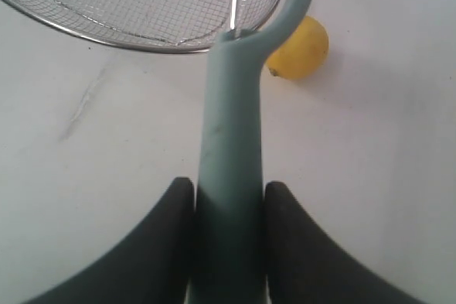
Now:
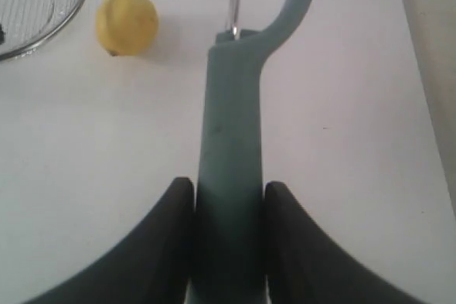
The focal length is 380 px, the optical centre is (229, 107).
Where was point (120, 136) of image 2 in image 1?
hidden
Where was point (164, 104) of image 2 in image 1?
[307, 139]
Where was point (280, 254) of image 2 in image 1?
on the gripper
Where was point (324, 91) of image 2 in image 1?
out of view
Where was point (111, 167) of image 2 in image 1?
hidden
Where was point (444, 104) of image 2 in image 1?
out of view
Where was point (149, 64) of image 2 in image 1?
[303, 93]
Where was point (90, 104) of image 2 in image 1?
hidden
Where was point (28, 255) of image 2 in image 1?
hidden
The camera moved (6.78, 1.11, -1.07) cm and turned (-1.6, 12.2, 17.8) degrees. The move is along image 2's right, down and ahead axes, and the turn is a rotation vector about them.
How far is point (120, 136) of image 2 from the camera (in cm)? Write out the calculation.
In image 1: hidden, so can't triangulate
Estimated depth: about 37.1 cm
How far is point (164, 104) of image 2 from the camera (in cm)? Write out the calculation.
In image 1: (307, 139)
Lens distortion: small
Without the rotation = (307, 139) rotated by (1.6, -12.2, -17.8) degrees = (230, 115)
Disparity in x = 230 - 164 = 66 px
Pixels from centre = 230 - 229 = 1 px
Depth = (focal length * move right - pixels from centre * move ahead) / disparity = (380 * 6.78 - 1 * (-1.07)) / 66 = (2576.4 - (-1.07)) / 66 = 2577.47 / 66 = 39.1 cm
